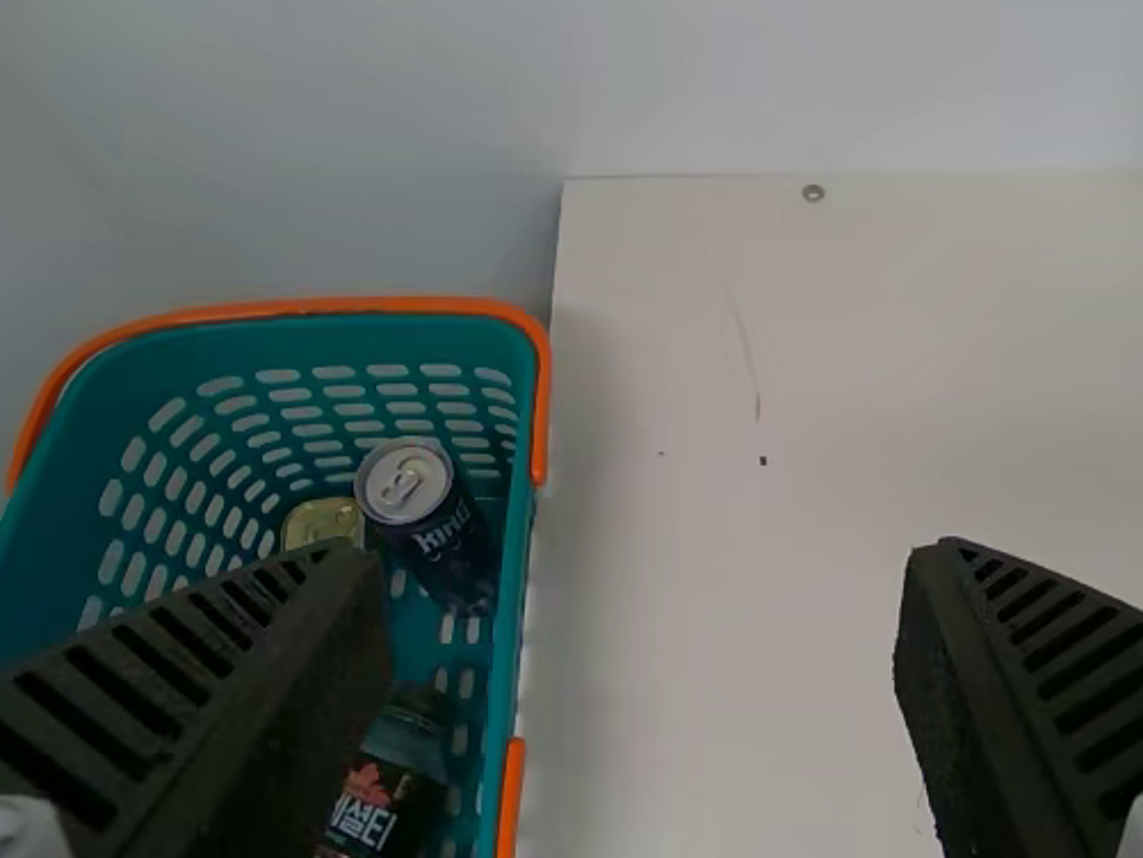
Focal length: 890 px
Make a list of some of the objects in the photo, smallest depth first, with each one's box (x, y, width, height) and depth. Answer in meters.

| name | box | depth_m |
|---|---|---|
| dark blue soda can | [354, 438, 146, 178] | 0.488 |
| gold can | [281, 497, 86, 55] | 0.594 |

